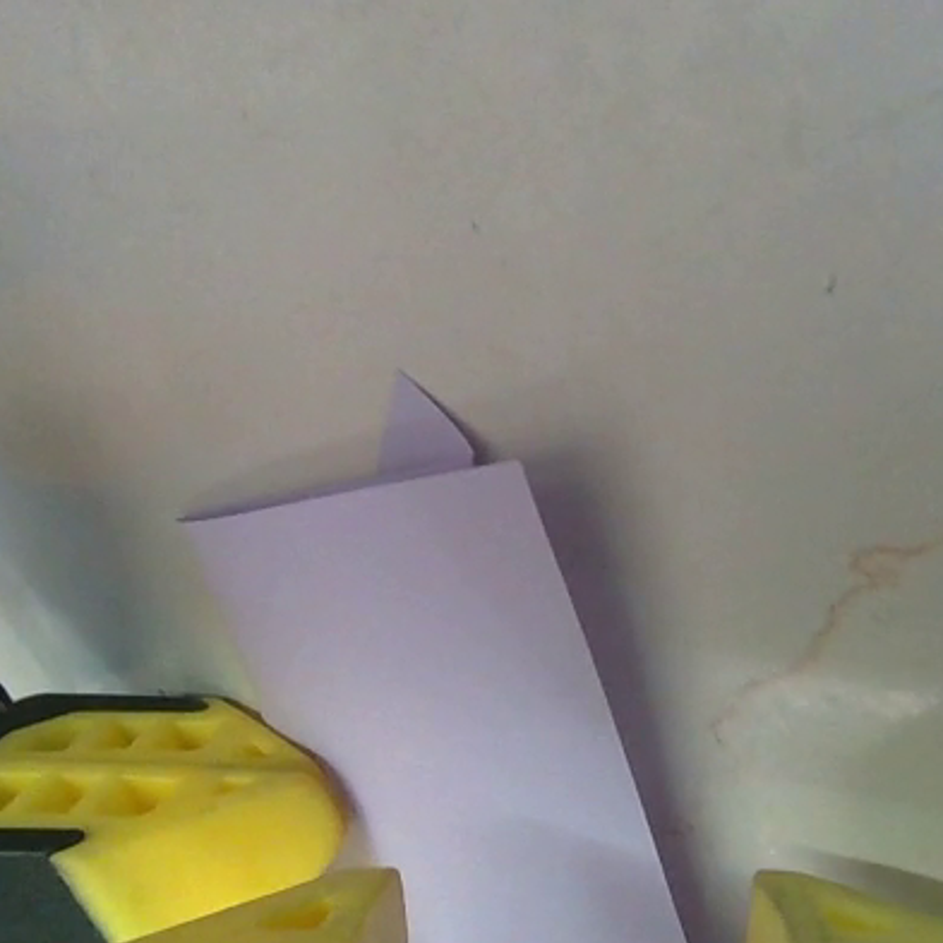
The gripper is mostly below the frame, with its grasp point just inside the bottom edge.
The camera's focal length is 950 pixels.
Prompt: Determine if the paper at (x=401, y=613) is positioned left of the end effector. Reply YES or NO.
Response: YES

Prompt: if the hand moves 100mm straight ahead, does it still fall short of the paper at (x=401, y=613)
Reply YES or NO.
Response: NO

